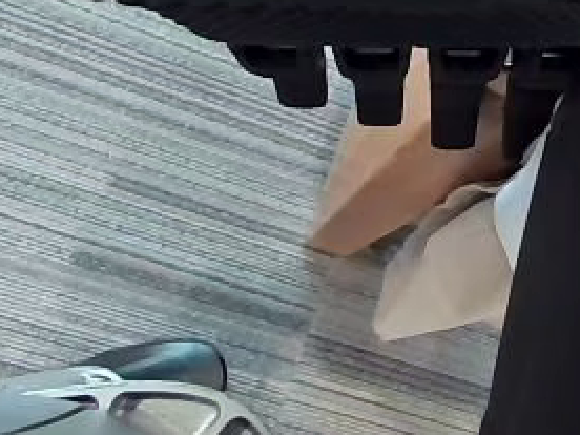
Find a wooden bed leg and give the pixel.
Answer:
(387,175)

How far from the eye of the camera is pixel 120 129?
2.146 ft

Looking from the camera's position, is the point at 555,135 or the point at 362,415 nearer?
the point at 555,135

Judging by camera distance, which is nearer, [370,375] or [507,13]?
[507,13]

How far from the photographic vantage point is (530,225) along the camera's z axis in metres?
0.065

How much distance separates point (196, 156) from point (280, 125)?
8.9 centimetres

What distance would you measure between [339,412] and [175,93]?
360 millimetres

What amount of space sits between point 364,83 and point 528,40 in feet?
0.169

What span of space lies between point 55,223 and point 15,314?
8.5 centimetres

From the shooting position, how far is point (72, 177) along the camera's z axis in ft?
2.130

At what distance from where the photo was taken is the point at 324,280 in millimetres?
657

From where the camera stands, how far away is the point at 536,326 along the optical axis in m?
0.059

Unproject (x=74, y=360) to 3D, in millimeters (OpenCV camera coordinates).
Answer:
(-189, 127, 639)

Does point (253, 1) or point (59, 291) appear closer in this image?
point (253, 1)

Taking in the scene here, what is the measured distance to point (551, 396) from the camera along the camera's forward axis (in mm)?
56

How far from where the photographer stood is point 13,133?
2.130 ft

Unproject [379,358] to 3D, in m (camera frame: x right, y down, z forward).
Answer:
(0.093, 0.145, 0.656)

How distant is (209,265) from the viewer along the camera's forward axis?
2.134 feet
